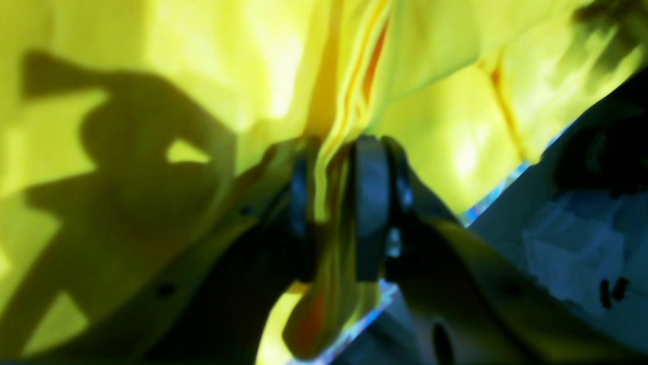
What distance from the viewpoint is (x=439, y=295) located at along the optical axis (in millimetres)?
77

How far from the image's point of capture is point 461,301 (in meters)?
0.067

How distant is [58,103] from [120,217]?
3.9 cm

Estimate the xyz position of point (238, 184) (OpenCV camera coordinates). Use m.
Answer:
(-0.032, 0.001, 0.133)

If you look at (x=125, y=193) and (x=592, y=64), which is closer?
(x=125, y=193)

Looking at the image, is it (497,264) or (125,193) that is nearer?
(497,264)

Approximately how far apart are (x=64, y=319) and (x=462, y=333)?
0.125 m

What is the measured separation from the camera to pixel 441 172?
15.5cm

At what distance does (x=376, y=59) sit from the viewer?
12.8 cm

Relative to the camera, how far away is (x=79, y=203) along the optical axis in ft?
0.367

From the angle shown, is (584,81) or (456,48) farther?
(584,81)

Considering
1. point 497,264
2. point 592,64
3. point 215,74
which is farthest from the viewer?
point 592,64

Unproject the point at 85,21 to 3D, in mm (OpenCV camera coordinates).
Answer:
(-64, -44, 97)

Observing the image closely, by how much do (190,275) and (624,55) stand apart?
0.278m

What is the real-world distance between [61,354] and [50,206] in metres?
0.072

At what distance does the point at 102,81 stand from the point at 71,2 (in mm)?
21

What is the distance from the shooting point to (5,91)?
3.62 inches

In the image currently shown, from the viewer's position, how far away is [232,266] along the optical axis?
7.3cm

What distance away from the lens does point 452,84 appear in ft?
0.490

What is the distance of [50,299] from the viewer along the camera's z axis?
115 mm

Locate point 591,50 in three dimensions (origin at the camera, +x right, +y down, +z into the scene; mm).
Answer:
(164, -81, 196)

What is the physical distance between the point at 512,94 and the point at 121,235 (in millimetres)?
181

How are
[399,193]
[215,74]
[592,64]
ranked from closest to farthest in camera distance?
[399,193] < [215,74] < [592,64]
